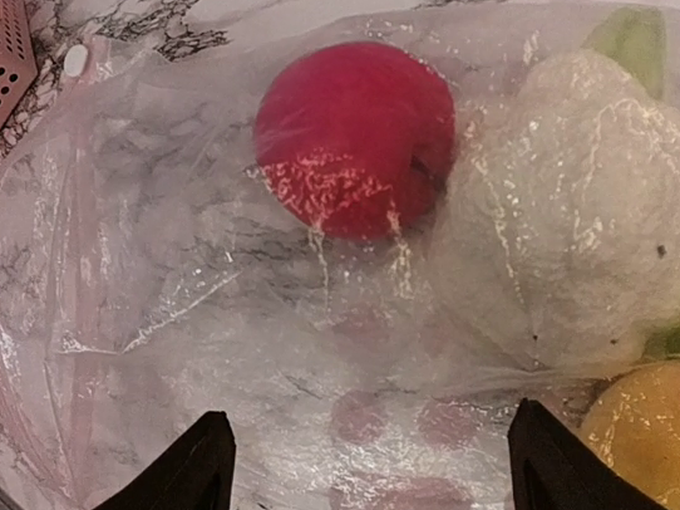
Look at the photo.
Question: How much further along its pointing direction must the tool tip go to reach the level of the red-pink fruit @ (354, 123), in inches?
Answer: 2.9 in

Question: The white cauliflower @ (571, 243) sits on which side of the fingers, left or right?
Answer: Right

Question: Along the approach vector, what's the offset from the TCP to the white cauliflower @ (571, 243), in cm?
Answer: 3.7 cm

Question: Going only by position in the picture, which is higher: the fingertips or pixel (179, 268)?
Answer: Pixel (179, 268)

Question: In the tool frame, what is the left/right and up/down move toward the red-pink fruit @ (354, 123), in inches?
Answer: Left: 0.2 in / up: 2.1 in

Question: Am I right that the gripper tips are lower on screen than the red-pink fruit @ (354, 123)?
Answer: Yes

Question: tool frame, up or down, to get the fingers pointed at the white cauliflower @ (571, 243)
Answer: Up

